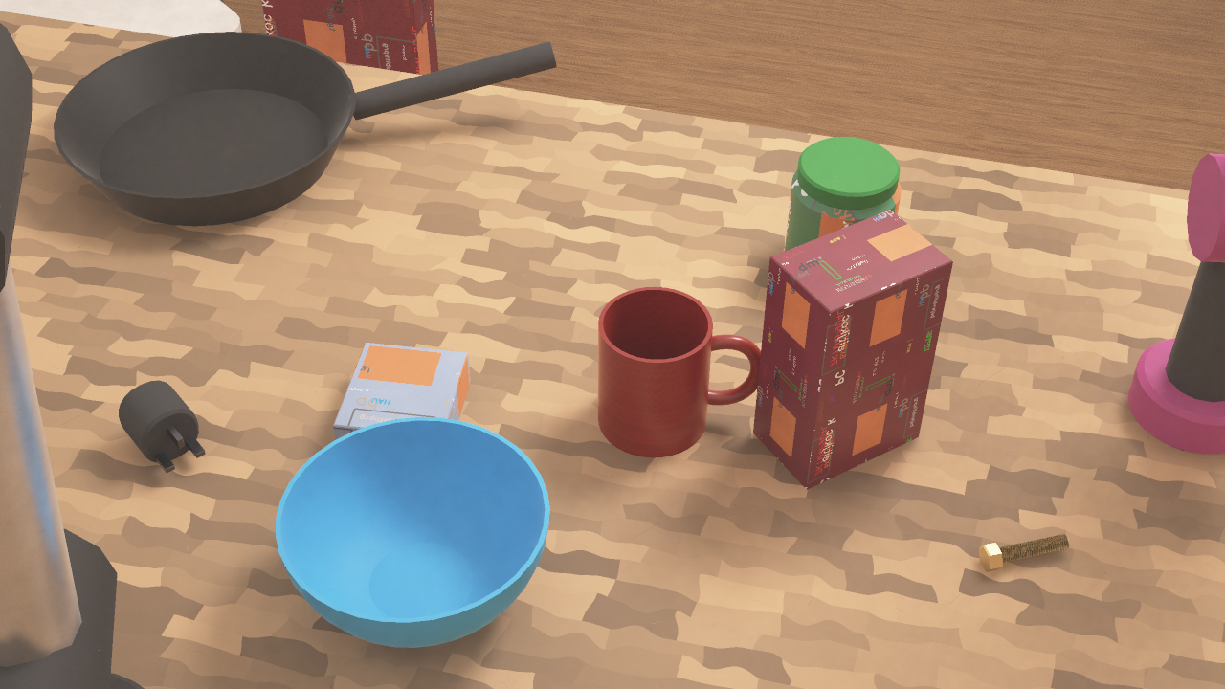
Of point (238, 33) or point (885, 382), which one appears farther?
point (238, 33)

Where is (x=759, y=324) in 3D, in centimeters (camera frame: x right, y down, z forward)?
(10.8, -1.4, 116.0)

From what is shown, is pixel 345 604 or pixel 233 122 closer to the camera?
pixel 345 604

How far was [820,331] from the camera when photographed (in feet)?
3.12

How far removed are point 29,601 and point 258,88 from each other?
747 millimetres

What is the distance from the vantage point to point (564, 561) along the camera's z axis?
99.2cm

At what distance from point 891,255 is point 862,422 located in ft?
0.39

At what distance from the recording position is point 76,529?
3.308 ft

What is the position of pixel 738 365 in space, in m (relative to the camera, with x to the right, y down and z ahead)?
(0.090, 0.015, 1.128)

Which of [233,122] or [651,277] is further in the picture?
[233,122]

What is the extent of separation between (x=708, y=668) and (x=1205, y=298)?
1.307 ft

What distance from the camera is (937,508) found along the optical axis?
102.8 centimetres

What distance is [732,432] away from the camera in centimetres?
107.8

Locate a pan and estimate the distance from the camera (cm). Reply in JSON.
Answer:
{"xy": [233, 121], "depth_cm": 134.2}

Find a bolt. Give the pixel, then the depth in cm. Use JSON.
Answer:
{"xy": [1020, 550], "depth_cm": 98.7}

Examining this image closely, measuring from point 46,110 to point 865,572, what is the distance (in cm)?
81.9

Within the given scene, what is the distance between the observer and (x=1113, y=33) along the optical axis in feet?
9.74

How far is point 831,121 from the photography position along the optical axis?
9.014ft

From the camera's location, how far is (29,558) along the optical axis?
0.70 m
